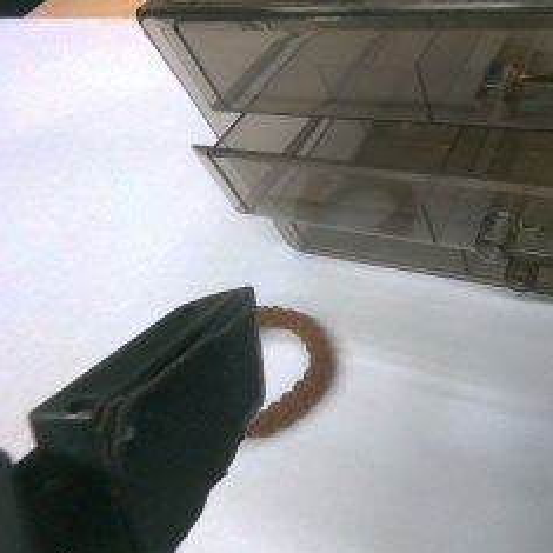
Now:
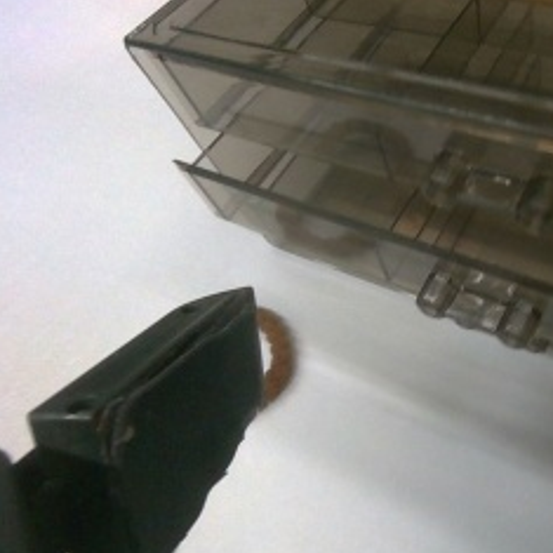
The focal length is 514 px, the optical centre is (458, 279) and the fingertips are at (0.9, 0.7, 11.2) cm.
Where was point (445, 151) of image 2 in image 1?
[498, 61]
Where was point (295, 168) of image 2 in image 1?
[330, 136]
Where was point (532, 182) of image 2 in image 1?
out of view
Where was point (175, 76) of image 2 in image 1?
[190, 47]
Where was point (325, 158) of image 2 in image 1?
[362, 117]
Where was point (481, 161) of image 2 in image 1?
[537, 69]
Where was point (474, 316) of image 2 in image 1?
[540, 251]
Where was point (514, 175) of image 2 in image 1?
out of view
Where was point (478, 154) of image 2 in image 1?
[534, 62]
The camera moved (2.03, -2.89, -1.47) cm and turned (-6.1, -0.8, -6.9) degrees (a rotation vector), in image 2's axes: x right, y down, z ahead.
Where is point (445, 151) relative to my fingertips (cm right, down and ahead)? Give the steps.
Match in image 1: (498, 61)
Lens distortion: small
Corrected for the turn = (498, 61) rotated by (6.1, 0.8, 6.9) degrees = (538, 0)
Disparity in y = 0 - 151 = -151 px
Pixels from centre = 0 - 279 = -279 px
Depth = (focal length * move down - pixels from centre * move ahead) / disparity = (514 * (-2.89) - (-279) * (-1.47)) / (-151) = (-1485.46 - 410.13) / (-151) = -1895.59 / (-151) = 12.6 cm
Right of the camera = (x - centre x) * depth / focal length = (445 - 458) * 12.6 / 514 = -0.3 cm
Down from the camera = (y - centre y) * depth / focal length = (151 - 279) * 12.6 / 514 = -3.1 cm
From the fingertips = (right, down, depth) - fingertips = (-0.3, -3.1, 12.6) - (0.9, 0.7, 11.2) = (-1.2, -3.8, 1.4) cm
Between the fingers? no
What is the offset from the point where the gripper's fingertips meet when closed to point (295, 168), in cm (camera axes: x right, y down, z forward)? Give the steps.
Match in image 1: (330, 136)
Lens distortion: small
Corrected for the turn = (330, 136) rotated by (6.1, 0.8, 6.9) degrees = (355, 61)
Disparity in y = 61 - 168 = -107 px
Pixels from centre = 61 - 279 = -218 px
Depth = (focal length * move down - pixels from centre * move ahead) / disparity = (514 * (-2.89) - (-218) * (-1.47)) / (-107) = (-1485.46 - 320.46) / (-107) = -1805.92 / (-107) = 16.9 cm
Right of the camera = (x - centre x) * depth / focal length = (295 - 458) * 16.9 / 514 = -5.4 cm
Down from the camera = (y - centre y) * depth / focal length = (168 - 279) * 16.9 / 514 = -3.6 cm
From the fingertips = (right, down, depth) - fingertips = (-5.4, -3.6, 16.9) - (0.9, 0.7, 11.2) = (-6.3, -4.3, 5.7) cm
Between the fingers? no
